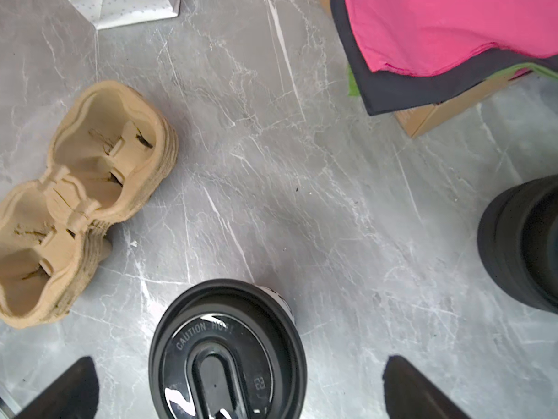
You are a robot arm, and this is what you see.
If the black lid were pushed toward the left edge of the photo, would it get horizontally farther from the brown pulp cup carrier? Answer: no
Moving the brown pulp cup carrier and the black lid only sideways so that one eclipses the other as seen from the camera, which does the eclipsing, the brown pulp cup carrier or the black lid? Answer: the black lid
If I put my fingers on the right side of the black lid, from the camera's view, are they between the black lid and the brown pulp cup carrier? Answer: no
In standard image coordinates, where y grows downward, which of the brown pulp cup carrier or the black lid has the smaller y value? Answer: the brown pulp cup carrier
Switching sharp focus from the brown pulp cup carrier to the black lid, should the focus distance move farther or nearer? Answer: nearer
